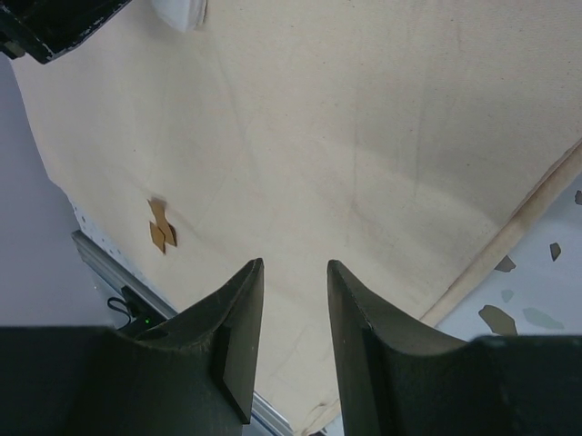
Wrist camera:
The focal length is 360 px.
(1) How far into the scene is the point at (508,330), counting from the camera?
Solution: 18.6 centimetres
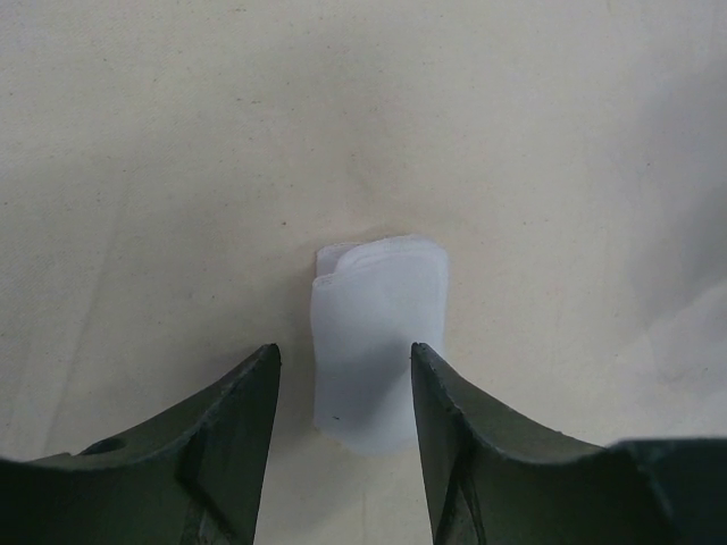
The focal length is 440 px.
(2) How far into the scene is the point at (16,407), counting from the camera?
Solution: 12.2 centimetres
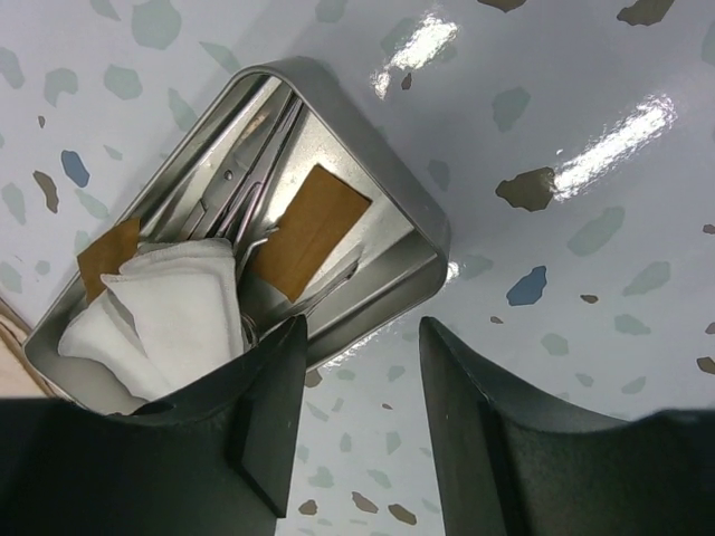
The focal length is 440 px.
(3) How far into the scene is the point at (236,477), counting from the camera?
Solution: 7.1 centimetres
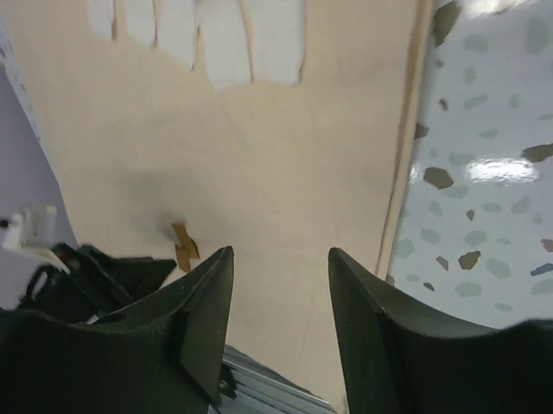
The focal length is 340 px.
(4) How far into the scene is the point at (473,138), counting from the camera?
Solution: 22.4 centimetres
